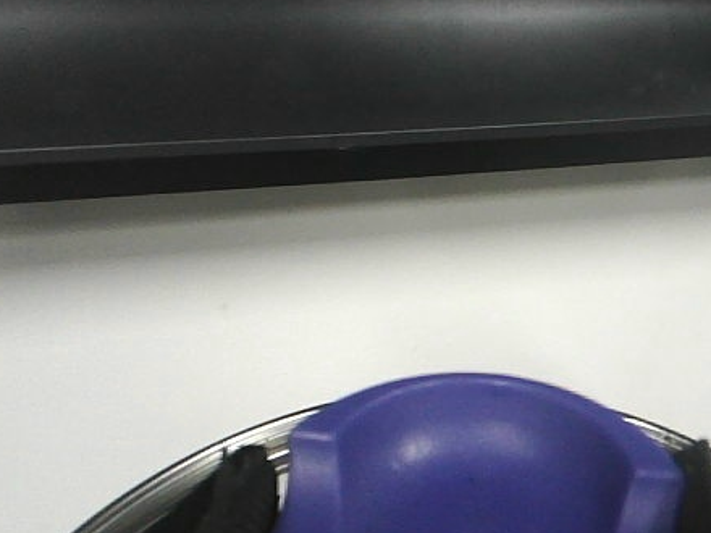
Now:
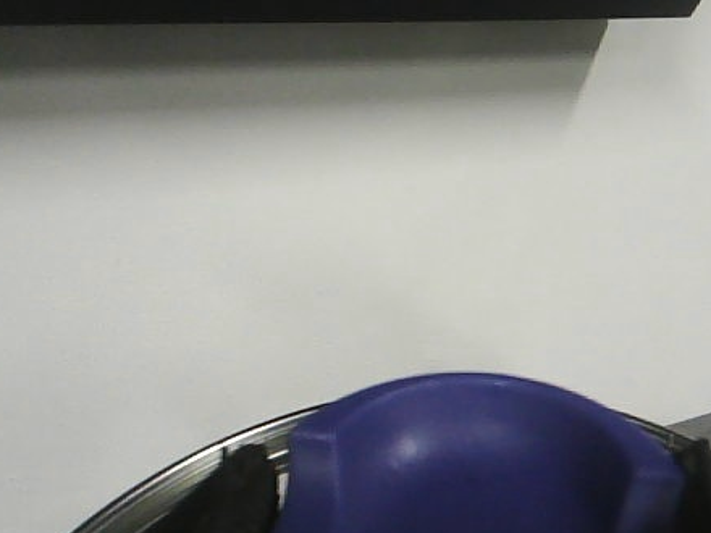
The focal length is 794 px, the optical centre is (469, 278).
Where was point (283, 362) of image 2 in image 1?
hidden
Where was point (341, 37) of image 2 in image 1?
[595, 169]
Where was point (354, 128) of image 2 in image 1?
[601, 241]
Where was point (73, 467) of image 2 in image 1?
hidden
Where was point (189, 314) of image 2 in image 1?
hidden
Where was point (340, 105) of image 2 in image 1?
[591, 223]
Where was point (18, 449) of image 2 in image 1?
hidden
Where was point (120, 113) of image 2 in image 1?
[428, 235]
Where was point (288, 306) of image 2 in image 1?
hidden
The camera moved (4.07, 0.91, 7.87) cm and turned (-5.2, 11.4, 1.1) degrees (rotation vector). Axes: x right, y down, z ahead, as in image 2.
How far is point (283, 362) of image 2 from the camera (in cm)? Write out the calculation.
Same point in image 1: hidden, so can't triangulate
Depth by eye ≈ 42.2 cm
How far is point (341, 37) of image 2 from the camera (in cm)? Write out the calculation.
Same point in image 1: (595, 169)
Lens distortion: small
Corrected for the turn = (595, 169) rotated by (5.2, -11.4, -1.1) degrees = (434, 95)
Disparity in x = 434 − 341 = 93 px
Pixels from centre = 434 − 469 = -35 px
Depth = (focal length × move right − pixels from centre × move ahead) ÷ disparity = (794 × 4.07 − (-35) × 7.87) ÷ 93 = (3231.58 − (-275.45)) ÷ 93 = 3507.03 ÷ 93 = 37.7 cm
